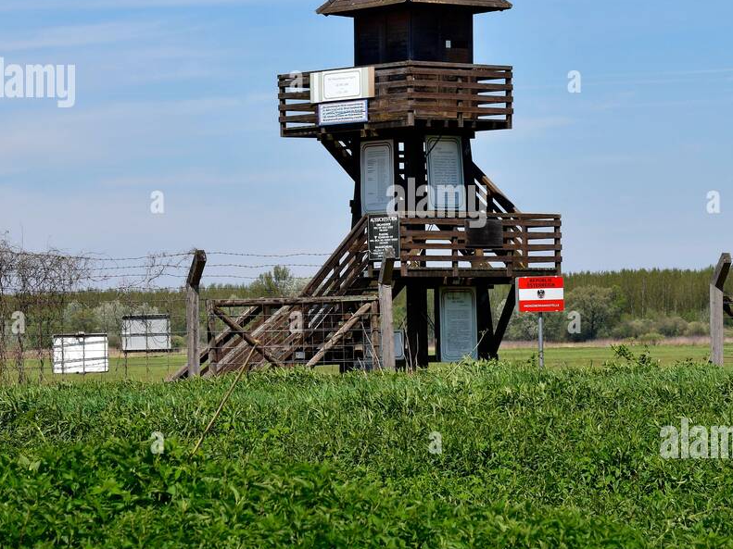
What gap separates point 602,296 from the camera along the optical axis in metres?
70.4

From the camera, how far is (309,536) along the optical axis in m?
9.79

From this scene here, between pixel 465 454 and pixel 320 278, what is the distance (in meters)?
19.6

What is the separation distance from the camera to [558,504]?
40.5 ft

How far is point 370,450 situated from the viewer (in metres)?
14.7

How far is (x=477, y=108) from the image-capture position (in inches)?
1378

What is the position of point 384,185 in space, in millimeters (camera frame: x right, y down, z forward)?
(461, -2324, 35733)

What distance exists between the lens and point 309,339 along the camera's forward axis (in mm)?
31678

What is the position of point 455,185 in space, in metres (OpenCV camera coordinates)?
(2.34, -2.34, 35.92)

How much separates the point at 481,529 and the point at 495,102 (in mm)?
26077

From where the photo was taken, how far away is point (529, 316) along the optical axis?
6829 centimetres

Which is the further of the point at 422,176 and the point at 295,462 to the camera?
the point at 422,176

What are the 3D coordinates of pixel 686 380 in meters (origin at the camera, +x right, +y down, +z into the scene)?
(4.53, 1.50, 19.25)

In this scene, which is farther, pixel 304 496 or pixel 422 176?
pixel 422 176

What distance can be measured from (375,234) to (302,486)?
23.0 meters

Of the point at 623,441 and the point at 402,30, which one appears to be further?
the point at 402,30

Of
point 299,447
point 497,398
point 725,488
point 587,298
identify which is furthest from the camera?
point 587,298

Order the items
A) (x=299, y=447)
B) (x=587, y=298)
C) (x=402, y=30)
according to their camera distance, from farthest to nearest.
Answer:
(x=587, y=298)
(x=402, y=30)
(x=299, y=447)

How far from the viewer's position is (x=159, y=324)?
25.8 meters

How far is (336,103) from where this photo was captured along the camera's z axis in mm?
35189

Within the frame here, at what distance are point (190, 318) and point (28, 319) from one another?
276cm

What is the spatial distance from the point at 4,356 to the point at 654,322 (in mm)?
51224

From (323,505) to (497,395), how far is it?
725cm
